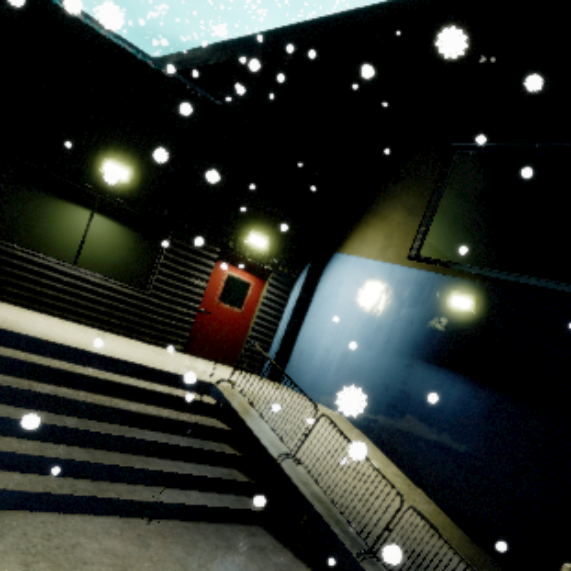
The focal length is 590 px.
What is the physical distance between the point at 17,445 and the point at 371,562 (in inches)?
180

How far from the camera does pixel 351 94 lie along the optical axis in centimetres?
1537

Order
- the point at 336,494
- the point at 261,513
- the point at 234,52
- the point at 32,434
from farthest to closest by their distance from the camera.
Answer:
the point at 234,52 > the point at 261,513 > the point at 336,494 > the point at 32,434

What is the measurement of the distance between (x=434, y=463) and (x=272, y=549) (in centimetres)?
417

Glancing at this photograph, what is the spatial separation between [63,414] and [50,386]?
1.63ft

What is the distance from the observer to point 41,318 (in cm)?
1069

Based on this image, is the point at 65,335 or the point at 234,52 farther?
the point at 234,52

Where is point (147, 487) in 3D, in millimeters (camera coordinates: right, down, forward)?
(-1845, 2734, 7725)

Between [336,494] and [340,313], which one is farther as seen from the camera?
[340,313]

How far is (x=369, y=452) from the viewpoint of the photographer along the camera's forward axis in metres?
11.2

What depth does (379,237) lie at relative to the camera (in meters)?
13.7

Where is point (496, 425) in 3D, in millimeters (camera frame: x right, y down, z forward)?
(3730, 2464, 9869)

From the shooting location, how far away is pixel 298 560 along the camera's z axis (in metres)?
7.53

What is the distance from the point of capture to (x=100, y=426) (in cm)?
807

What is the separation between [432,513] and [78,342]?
6.61 metres

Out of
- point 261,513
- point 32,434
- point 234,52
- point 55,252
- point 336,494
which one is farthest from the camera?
point 234,52

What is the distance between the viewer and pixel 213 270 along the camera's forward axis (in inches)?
527

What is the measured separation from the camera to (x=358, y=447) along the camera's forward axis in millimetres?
4668

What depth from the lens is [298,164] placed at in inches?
550

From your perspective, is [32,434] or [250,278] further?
[250,278]

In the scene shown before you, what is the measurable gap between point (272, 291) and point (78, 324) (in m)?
4.54

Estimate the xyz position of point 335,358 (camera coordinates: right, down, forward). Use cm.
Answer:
(117, 174, 1343)

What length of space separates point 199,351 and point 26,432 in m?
6.33
